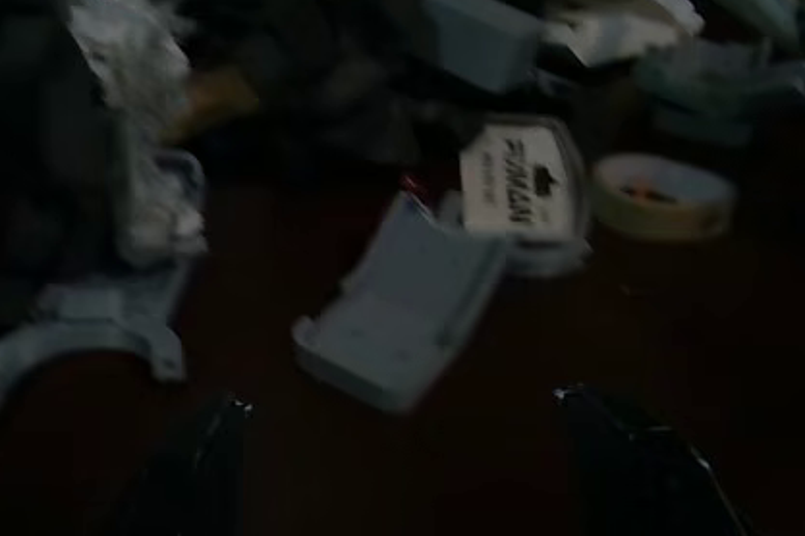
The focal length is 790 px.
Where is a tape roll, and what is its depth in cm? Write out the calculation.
Position in the image: (663, 195)
Edge pixels: (593, 192), (734, 204)
Apparent size = √((734 − 593)² + (204 − 192)²) = 142 px
Actual size ≈ 5.9 cm
Distance = focal length × actual size / apparent size = 790 × 5.9 / 142 = 32.8 cm
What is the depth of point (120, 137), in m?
0.292
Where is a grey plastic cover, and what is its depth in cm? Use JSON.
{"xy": [402, 315], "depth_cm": 28.9}
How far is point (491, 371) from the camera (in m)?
0.265
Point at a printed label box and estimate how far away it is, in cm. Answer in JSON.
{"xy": [514, 180], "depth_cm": 36.1}
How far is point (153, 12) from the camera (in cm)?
43.4
